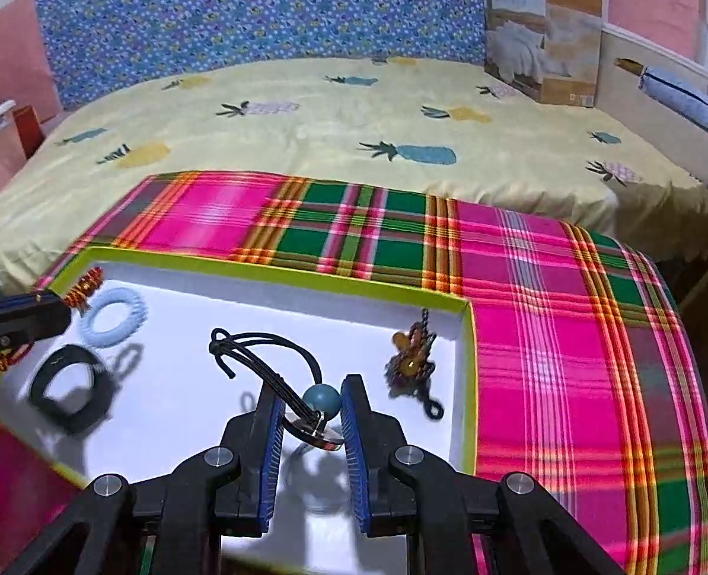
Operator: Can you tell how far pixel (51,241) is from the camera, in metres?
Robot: Depth: 0.402 metres.
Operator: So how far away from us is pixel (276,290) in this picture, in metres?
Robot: The depth is 0.221 metres.
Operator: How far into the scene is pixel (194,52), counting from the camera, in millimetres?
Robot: 1015 millimetres.
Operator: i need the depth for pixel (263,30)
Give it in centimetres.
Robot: About 102.8 centimetres.
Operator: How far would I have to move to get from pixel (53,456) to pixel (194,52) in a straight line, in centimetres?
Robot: About 134.4 centimetres, straight-line.
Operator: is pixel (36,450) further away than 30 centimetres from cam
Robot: no
